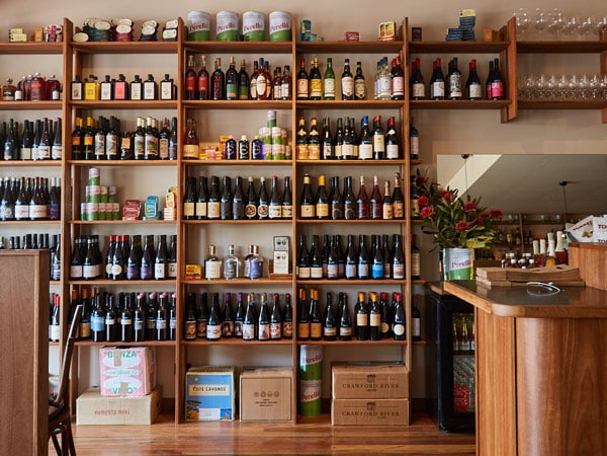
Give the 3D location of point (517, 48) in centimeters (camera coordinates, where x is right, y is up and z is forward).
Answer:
(150, 126, 364)

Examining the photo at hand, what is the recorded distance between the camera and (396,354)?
148 inches

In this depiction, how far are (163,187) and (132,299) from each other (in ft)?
2.72

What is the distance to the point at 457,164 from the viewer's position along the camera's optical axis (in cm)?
378

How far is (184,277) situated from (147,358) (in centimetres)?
59

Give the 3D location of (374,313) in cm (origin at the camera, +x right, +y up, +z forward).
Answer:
(48, -58, 352)

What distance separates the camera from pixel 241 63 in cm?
373

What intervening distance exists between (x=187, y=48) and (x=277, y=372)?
2358mm

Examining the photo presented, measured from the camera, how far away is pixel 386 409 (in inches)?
135

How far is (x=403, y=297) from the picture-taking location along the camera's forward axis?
3.69m

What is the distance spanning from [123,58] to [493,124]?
9.04ft

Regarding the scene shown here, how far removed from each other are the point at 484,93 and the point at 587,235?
1.24m

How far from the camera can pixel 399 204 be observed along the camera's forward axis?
3.59 metres

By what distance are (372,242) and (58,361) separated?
7.90 feet

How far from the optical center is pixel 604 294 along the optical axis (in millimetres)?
1753

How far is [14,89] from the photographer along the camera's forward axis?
3.68 m

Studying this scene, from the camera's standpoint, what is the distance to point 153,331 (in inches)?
141
